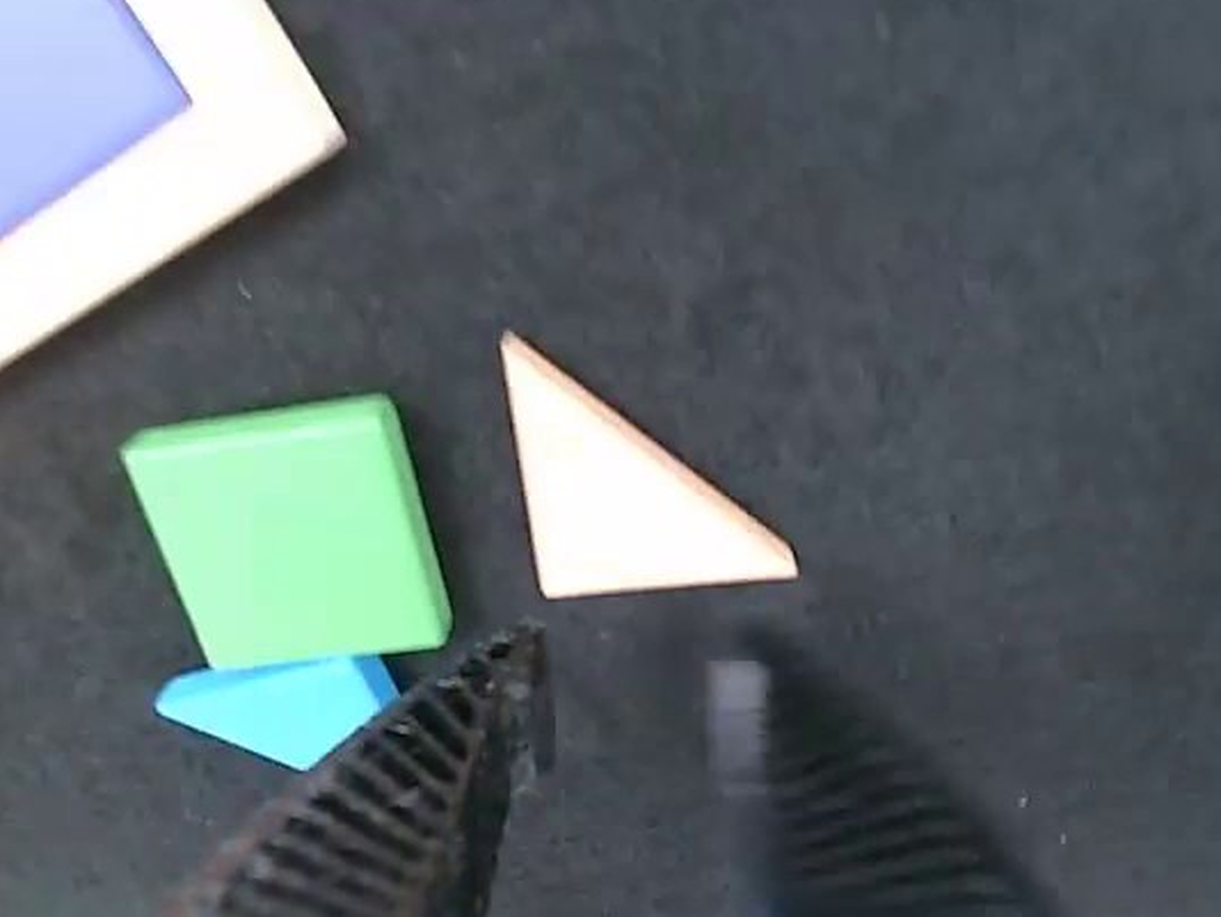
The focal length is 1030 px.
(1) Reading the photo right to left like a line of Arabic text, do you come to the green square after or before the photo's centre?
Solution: after
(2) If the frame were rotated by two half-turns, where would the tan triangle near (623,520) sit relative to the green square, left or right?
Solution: right
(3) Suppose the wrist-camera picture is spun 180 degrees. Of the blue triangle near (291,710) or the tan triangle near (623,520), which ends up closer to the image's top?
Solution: the blue triangle
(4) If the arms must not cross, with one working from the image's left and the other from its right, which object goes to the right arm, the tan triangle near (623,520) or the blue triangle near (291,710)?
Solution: the tan triangle
